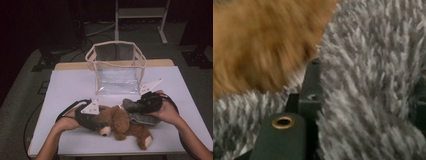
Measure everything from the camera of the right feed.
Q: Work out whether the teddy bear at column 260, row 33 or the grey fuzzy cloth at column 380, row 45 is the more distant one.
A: teddy bear
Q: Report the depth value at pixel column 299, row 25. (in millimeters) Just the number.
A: 154
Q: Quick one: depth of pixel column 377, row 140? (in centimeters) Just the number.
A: 6.8
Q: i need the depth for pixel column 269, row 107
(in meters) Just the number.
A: 0.103
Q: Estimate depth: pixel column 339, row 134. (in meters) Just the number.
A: 0.070
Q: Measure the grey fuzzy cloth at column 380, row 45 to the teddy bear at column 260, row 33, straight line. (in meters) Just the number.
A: 0.084
